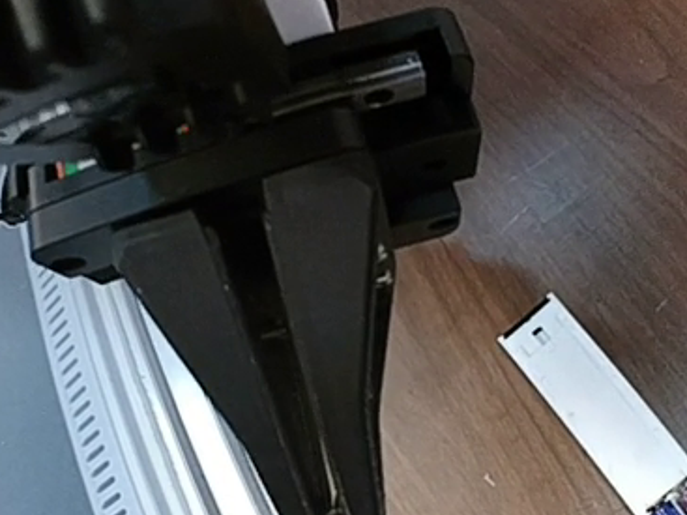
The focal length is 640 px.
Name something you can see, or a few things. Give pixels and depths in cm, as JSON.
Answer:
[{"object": "white remote control", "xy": [594, 420], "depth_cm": 22.3}, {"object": "slotted aluminium rail", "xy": [135, 476], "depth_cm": 33.9}]

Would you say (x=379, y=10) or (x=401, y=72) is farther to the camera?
(x=379, y=10)

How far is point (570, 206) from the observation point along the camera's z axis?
27.8cm

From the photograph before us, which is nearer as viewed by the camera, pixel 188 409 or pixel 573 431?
pixel 573 431

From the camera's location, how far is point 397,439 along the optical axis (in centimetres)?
27.9

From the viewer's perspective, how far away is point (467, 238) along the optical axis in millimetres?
297

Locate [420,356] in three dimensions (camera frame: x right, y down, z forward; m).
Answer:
(0.035, 0.045, 0.288)

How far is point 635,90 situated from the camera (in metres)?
0.281

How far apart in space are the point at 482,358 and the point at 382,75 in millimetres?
181

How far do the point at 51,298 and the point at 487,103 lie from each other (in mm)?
324

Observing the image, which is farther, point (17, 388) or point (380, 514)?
point (17, 388)

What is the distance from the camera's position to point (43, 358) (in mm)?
410

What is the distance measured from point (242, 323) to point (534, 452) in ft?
0.592

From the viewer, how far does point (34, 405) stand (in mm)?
400

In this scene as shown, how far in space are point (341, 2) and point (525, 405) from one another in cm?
27.4

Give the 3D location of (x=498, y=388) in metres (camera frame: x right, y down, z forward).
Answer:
(0.068, 0.056, 0.266)

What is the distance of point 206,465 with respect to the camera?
1.059 feet

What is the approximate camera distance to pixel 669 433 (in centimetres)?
22.6
